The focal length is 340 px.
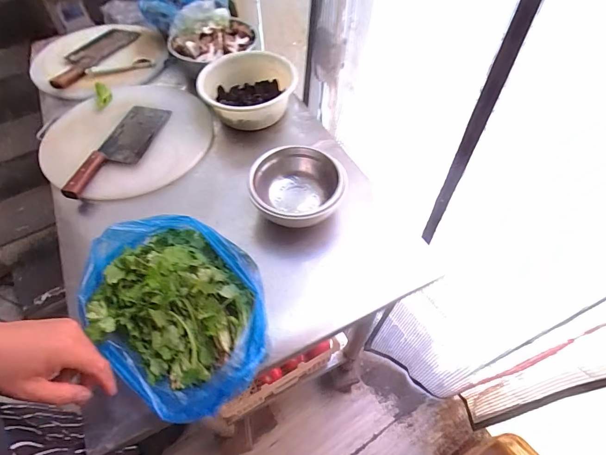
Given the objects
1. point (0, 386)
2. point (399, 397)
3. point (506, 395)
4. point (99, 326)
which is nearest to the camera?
point (0, 386)

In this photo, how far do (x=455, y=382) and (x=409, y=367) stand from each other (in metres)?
0.169

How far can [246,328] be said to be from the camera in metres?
0.466

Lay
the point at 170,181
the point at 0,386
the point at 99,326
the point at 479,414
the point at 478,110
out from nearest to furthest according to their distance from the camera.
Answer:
the point at 0,386, the point at 99,326, the point at 478,110, the point at 170,181, the point at 479,414

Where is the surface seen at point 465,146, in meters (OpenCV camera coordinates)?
(0.343, -0.170, 0.721)

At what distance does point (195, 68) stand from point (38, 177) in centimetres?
94.9

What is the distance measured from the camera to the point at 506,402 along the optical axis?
101.8 centimetres

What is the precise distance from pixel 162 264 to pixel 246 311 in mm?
144

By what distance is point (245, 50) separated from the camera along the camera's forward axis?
907 mm

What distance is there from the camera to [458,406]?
49.86 inches

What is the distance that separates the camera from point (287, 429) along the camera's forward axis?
1.227m

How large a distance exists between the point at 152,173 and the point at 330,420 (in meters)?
1.050

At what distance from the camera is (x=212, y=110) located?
74.5cm

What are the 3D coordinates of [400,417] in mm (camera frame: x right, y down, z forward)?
(357, 695, 1252)

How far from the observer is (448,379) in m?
1.270

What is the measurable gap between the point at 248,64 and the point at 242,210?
38.1 cm

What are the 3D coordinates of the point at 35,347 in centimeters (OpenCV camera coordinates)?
(-28.0, 12.6, 36.0)

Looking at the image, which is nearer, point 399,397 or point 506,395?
point 506,395

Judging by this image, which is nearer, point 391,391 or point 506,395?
point 506,395

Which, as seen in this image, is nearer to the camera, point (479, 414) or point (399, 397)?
point (479, 414)

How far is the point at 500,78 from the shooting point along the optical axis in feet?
2.005

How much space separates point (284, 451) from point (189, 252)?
0.998 m

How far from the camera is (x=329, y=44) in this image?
3.382ft
